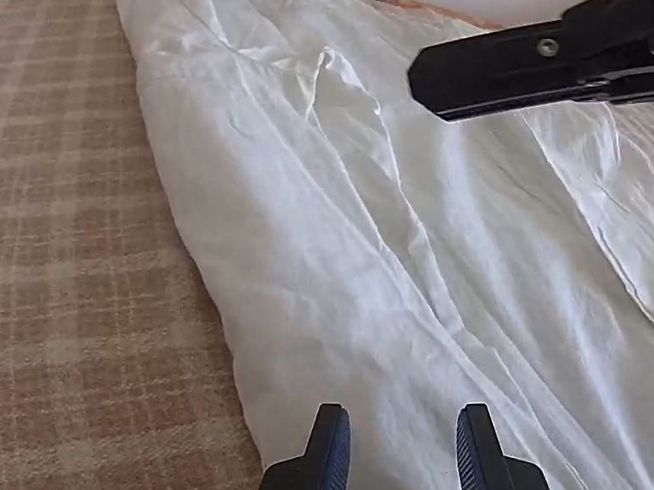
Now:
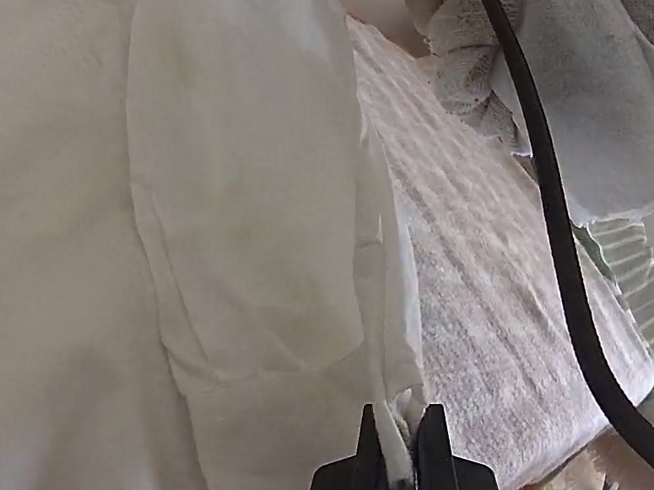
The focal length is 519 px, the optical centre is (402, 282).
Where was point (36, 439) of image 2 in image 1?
[648, 443]
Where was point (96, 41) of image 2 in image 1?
[501, 165]
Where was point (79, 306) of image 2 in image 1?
[627, 366]
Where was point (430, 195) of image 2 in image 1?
out of view
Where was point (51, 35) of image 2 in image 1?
[475, 167]
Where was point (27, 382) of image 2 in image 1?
[631, 415]
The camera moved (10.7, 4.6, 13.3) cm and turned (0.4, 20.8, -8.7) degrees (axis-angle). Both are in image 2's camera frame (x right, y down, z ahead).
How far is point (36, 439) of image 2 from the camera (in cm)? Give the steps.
Match in image 1: (648, 443)
Lens distortion: too large to triangulate
Estimated depth ≈ 9.8 cm
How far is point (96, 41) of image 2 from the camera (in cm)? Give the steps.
Match in image 1: (501, 165)
Lens distortion: too large to triangulate
Estimated depth ≈ 20.6 cm
